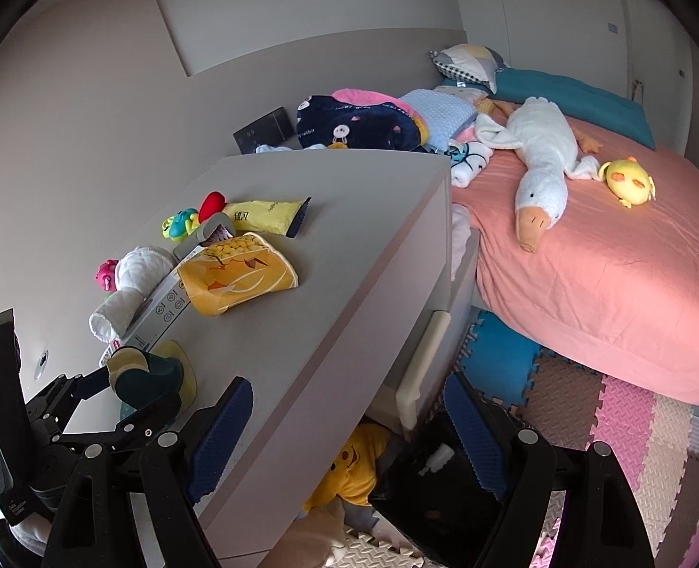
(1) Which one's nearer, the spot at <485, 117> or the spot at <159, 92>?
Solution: I'd say the spot at <159, 92>.
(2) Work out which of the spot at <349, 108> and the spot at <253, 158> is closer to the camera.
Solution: That's the spot at <253, 158>.
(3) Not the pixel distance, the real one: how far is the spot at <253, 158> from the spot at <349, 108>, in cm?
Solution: Close to 26.5cm.
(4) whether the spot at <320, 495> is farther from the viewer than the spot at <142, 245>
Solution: yep
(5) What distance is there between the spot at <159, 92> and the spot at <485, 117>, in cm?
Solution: They're about 95.3cm apart.
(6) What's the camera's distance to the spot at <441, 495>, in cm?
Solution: Its depth is about 59.7cm.
